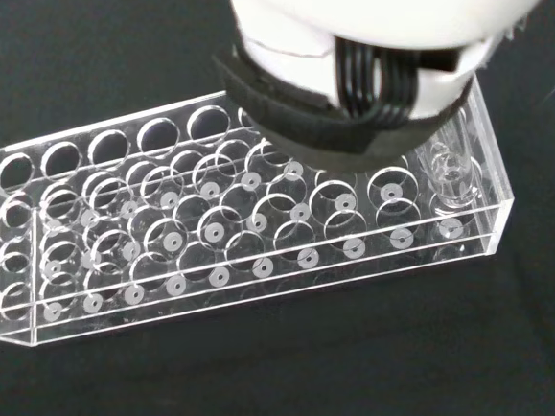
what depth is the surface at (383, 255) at 28.9 centimeters
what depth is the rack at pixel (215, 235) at 31.2 centimeters
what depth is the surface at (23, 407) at 31.3 centimeters
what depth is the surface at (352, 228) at 29.4 centimeters
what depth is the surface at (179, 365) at 29.8 centimeters
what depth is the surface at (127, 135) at 28.7 centimeters
